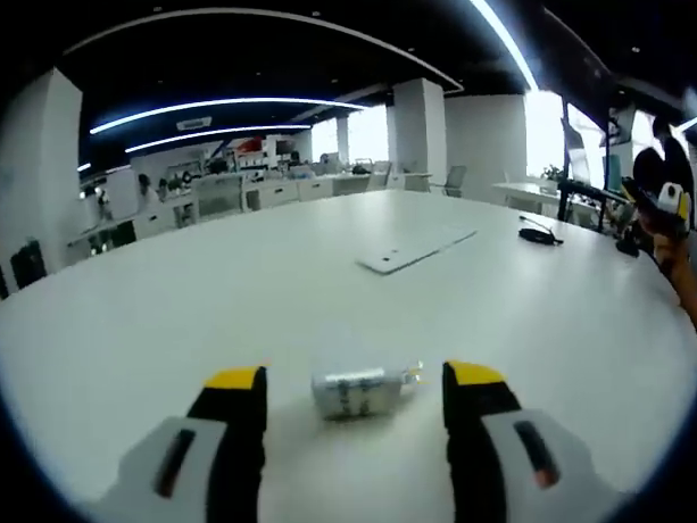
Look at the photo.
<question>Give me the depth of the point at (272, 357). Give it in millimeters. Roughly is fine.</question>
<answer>approx. 171 millimeters</answer>
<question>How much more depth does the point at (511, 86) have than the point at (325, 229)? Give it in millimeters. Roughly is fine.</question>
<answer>approx. 2391 millimeters</answer>
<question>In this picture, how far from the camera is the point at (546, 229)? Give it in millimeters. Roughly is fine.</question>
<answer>approx. 457 millimeters</answer>
